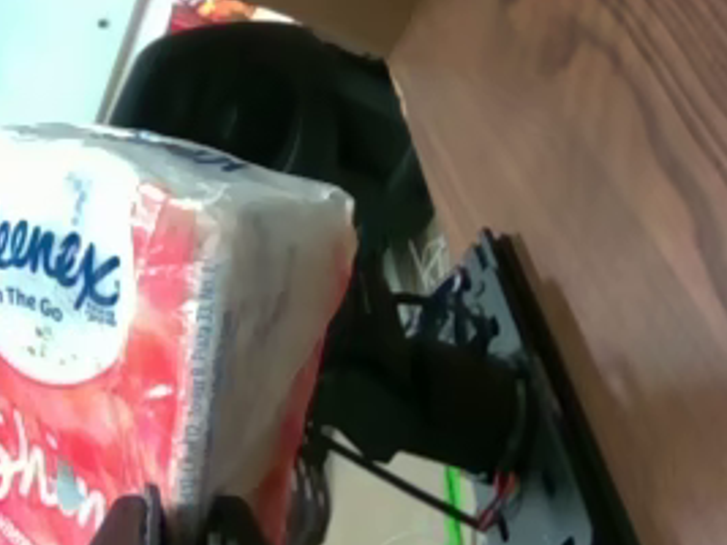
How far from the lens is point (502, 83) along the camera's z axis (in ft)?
2.263

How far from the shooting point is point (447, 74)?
78.9 cm

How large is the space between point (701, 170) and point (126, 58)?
2.298m

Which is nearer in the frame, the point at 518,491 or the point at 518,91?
the point at 518,491

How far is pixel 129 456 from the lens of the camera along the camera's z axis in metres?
0.094

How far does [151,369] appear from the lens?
91 mm

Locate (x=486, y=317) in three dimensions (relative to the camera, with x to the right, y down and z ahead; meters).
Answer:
(0.069, 0.026, 0.553)

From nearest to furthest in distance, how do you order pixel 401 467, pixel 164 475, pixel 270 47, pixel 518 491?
pixel 164 475
pixel 518 491
pixel 401 467
pixel 270 47

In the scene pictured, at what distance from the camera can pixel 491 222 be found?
0.639m

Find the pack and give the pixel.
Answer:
[112,352]

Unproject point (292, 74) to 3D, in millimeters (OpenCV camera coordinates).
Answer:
(-126, -344, 1532)

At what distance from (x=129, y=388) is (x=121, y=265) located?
1.3 centimetres

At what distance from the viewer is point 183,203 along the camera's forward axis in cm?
8.7

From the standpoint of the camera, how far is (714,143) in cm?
45.9

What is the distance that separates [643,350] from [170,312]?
1.324 feet

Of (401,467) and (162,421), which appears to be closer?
(162,421)

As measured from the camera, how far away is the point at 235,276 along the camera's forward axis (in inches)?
3.41

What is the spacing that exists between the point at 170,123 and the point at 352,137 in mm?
338
